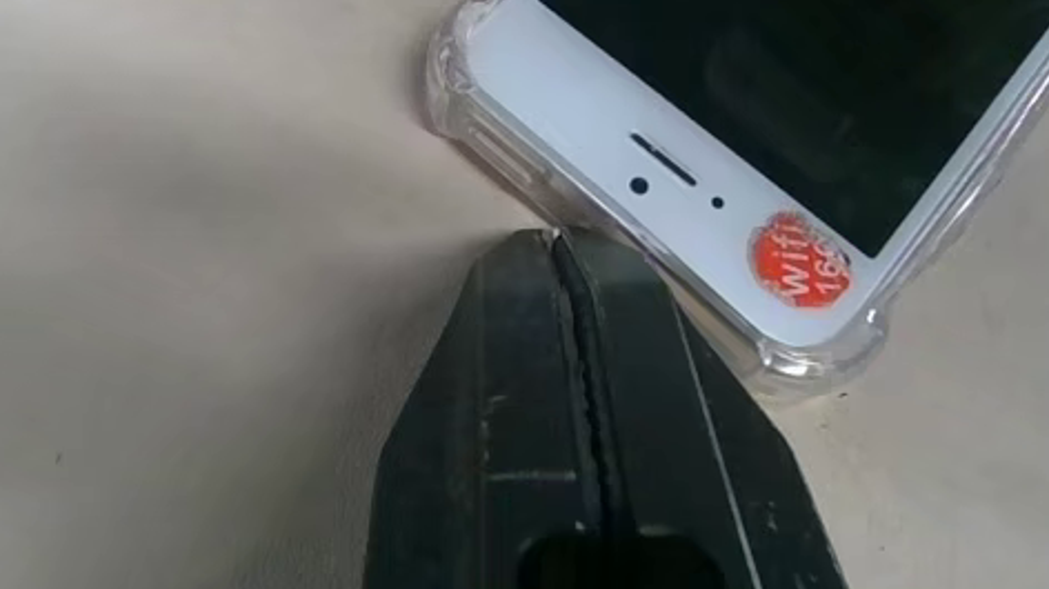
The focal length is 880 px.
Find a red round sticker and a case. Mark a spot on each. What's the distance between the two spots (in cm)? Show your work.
Red round sticker: pixel (798, 263), depth ~ 9.7 cm
Case: pixel (778, 372), depth ~ 9.3 cm
Gap in the image plane ~ 1.2 cm
Depth gap = 9.7 - 9.3 = 0.4 cm
Straight-line distance = sqrt(gap in the image plane**2 + depth gap**2) = sqrt(1.2**2 + 0.4**2) = 1.3 cm
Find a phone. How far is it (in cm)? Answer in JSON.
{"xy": [778, 56], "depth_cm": 10.8}
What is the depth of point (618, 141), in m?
0.10
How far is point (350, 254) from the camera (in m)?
0.10
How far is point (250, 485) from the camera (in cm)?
8.6
